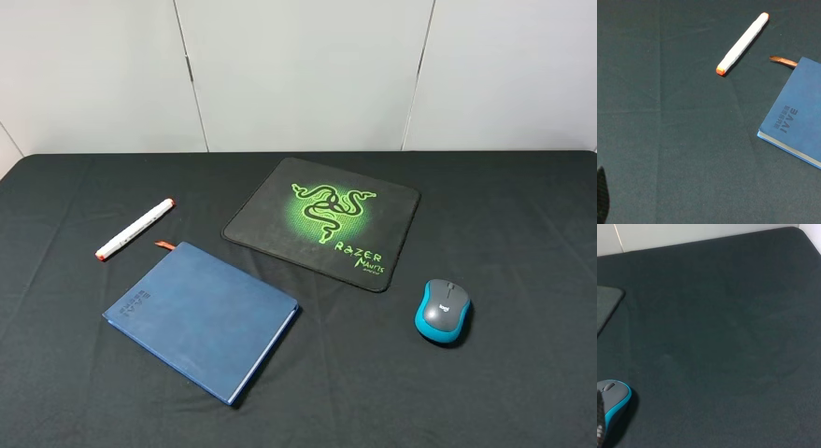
> Looking at the image, is the mouse at (614, 398) situated on the gripper's left or right?
left
